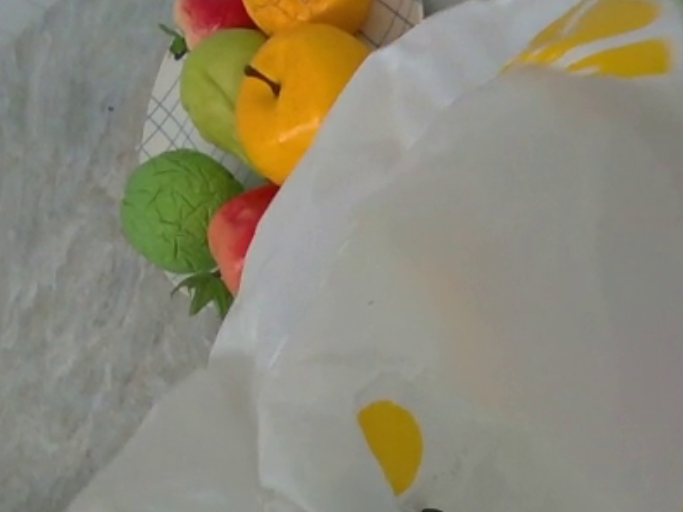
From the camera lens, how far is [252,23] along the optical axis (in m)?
0.403

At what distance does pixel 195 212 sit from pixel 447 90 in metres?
0.192

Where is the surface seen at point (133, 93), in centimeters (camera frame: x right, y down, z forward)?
(-16.5, -12.9, 56.4)

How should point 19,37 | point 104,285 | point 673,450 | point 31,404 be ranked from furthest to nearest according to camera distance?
point 19,37 → point 31,404 → point 104,285 → point 673,450

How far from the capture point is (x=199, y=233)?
1.235ft

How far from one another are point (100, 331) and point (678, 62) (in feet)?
1.479

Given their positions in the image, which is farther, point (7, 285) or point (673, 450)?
point (7, 285)

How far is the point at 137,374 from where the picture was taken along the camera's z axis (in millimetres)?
485

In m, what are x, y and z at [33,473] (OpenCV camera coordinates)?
(-0.253, 0.180, 0.565)

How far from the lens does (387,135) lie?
0.227 m

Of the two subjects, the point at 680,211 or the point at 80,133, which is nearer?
the point at 680,211

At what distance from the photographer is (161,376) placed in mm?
465

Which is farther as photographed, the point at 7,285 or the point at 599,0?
the point at 7,285

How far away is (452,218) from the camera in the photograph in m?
0.179

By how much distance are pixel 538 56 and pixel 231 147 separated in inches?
8.39

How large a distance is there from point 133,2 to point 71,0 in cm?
12.8

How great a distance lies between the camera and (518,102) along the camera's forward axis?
0.640 feet

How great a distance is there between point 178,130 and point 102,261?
129 millimetres

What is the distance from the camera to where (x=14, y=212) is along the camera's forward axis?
686mm

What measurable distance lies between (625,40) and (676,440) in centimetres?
12.2

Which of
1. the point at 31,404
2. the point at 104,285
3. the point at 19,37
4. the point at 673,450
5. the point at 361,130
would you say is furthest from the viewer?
the point at 19,37

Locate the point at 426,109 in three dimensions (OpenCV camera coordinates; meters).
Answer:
(0.028, -0.048, 0.223)

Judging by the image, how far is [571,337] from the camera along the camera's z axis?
17.9 centimetres
